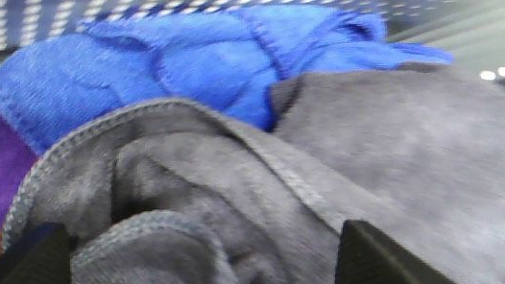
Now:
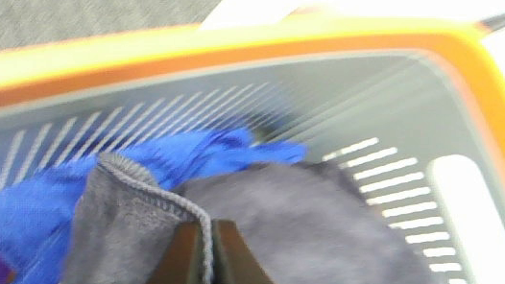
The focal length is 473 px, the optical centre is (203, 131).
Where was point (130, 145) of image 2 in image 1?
[220, 9]
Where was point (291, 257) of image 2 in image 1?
[466, 218]
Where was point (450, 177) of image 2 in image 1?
out of view
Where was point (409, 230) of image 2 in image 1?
out of view
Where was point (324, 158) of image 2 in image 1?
[479, 77]
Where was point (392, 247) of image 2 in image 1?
out of view
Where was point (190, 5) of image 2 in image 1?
out of view
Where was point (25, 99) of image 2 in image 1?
out of view
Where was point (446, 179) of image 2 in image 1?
out of view
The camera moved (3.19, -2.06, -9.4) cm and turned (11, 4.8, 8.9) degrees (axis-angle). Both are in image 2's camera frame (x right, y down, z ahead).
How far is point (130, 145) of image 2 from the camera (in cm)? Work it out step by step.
Same point in image 1: (220, 9)
Lens distortion: small
With the camera's turn undone = (220, 9) rotated by (-11, -4.8, -8.9) degrees = (169, 104)
Disparity in y = 104 - 145 = -41 px
Pixels from centre = 104 - 131 = -27 px
Depth = (focal length * move down - pixels from centre * move ahead) / disparity = (473 * (-2.06) - (-27) * (-9.4)) / (-41) = (-974.38 - 253.8) / (-41) = -1228.18 / (-41) = 30.0 cm
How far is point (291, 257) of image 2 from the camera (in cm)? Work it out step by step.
Same point in image 1: (466, 218)
Lens distortion: small
With the camera's turn undone = (466, 218) rotated by (-11, -4.8, -8.9) degrees = (444, 270)
Disparity in x = 444 - 291 = 153 px
Pixels from centre = 444 - 203 = 241 px
Depth = (focal length * move right - pixels from centre * move ahead) / disparity = (473 * 3.19 - 241 * (-9.4)) / 153 = (1508.87 - (-2265.4)) / 153 = 3774.27 / 153 = 24.7 cm
